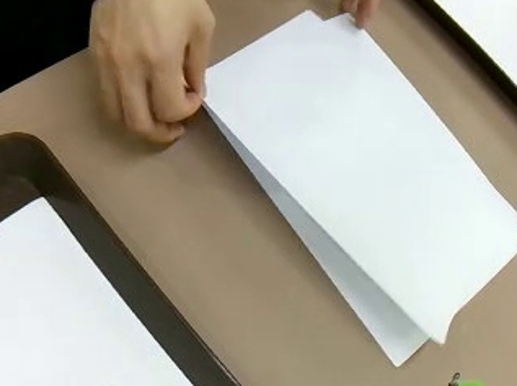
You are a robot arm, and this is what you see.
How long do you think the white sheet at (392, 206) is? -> 303 mm or so.
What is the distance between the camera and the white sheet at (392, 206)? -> Its depth is about 499 mm.
